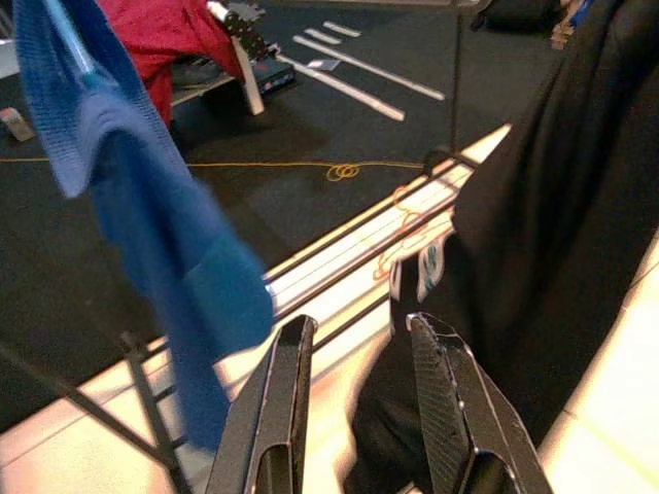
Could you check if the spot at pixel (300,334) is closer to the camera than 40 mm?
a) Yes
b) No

b

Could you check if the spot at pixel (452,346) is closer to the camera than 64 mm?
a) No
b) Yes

a

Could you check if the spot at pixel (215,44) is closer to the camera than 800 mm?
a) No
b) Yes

a

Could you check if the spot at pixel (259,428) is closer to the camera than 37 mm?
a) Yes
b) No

b

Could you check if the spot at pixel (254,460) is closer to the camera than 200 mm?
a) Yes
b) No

a

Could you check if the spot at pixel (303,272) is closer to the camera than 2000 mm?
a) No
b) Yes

b

